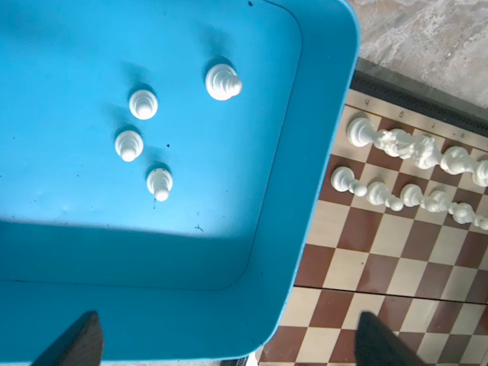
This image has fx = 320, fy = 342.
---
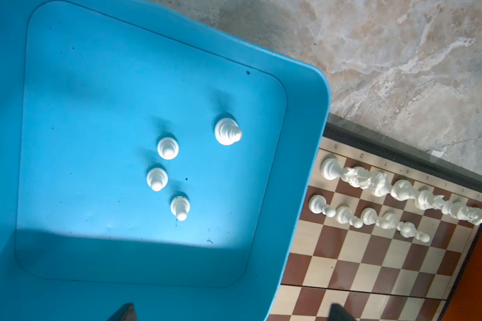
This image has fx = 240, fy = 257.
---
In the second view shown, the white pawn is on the right.
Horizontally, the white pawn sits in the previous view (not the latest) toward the right.
